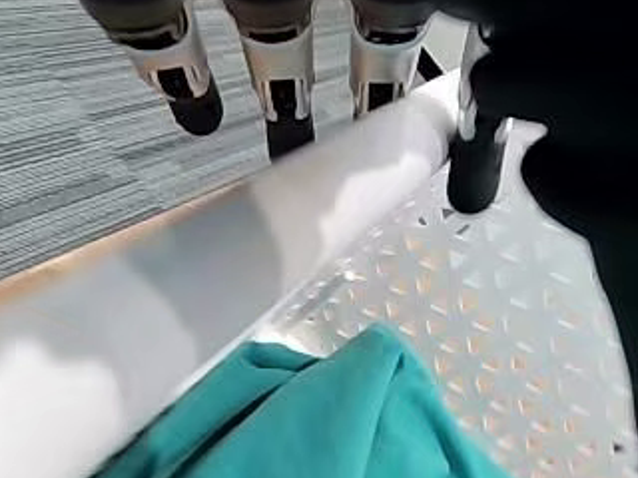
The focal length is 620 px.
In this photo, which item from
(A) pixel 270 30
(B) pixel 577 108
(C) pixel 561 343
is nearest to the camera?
(B) pixel 577 108

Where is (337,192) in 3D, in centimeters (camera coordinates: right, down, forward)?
(0.4, -0.9, 12.0)

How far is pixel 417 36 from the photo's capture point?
11.2 centimetres

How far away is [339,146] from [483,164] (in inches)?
1.19

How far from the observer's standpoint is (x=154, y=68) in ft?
0.401

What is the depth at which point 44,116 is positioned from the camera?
2.649ft

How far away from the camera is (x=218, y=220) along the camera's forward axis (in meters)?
0.105

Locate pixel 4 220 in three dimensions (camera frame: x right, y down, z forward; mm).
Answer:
(-353, -21, 726)

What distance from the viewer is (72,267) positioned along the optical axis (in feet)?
0.289

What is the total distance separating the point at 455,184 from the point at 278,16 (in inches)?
2.13

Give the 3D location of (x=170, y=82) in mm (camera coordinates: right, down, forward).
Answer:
(-30, -32, 128)

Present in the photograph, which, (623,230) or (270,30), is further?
(270,30)

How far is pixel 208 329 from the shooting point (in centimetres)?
9.9

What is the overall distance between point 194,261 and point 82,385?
25mm

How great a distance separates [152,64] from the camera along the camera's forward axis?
0.121 m

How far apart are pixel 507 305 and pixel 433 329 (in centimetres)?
2.6

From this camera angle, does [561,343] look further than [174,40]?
Yes

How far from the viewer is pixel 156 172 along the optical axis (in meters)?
0.875

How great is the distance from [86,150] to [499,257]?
2.372ft

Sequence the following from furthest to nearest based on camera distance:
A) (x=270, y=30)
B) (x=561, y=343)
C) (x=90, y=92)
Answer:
1. (x=90, y=92)
2. (x=561, y=343)
3. (x=270, y=30)

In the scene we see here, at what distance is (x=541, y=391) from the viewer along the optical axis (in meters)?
0.211
